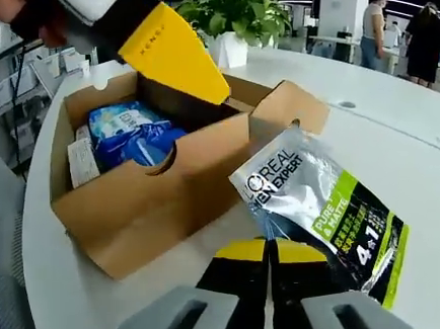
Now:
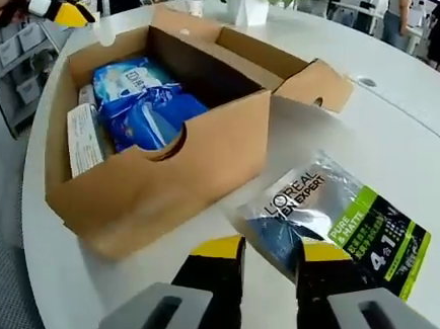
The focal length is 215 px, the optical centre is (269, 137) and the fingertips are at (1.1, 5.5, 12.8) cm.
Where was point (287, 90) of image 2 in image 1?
[263, 112]
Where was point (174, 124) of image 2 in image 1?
[166, 150]
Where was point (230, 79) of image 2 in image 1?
[213, 111]
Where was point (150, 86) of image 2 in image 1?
[142, 123]
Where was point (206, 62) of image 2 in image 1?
[190, 100]
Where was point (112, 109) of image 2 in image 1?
[108, 144]
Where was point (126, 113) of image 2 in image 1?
[122, 148]
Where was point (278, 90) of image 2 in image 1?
[254, 112]
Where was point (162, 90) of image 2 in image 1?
[154, 126]
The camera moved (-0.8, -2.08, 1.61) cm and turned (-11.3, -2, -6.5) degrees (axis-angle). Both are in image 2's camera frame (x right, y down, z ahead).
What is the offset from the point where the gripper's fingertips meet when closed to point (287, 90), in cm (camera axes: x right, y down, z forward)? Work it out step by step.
Match in image 1: (263, 112)
Lens distortion: small
Corrected for the turn = (263, 112) rotated by (11.3, 2, 6.5) degrees = (276, 67)
Disparity in y = 67 - 90 = -23 px
Pixels from centre = 67 - 137 = -70 px
Depth = (focal length · move down - pixels from centre · move ahead) / disparity = (215 · (-2.08) - (-70) · 1.61) / (-23) = (-447.2 - (-112.7)) / (-23) = -334.5 / (-23) = 14.5 cm
Right of the camera = (x - centre x) · depth / focal length = (287 - 269) · 14.5 / 215 = 1.2 cm
Down from the camera = (y - centre y) · depth / focal length = (90 - 137) · 14.5 / 215 = -3.2 cm
From the fingertips = (right, down, depth) - fingertips = (1.2, -3.2, 14.5) - (1.1, 5.5, 12.8) = (0.1, -8.7, 1.7) cm
Between the fingers? no
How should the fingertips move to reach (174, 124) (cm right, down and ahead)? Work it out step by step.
Match in image 1: (166, 150)
Lens distortion: too large to triangulate
Depth ≈ 16.3 cm
Right of the camera ≈ -7.7 cm
Down from the camera ≈ -1.1 cm
From the fingertips = (right, down, depth) - fingertips = (-7.7, -1.1, 16.3) - (1.1, 5.5, 12.8) = (-8.8, -6.6, 3.5) cm
Between the fingers? no
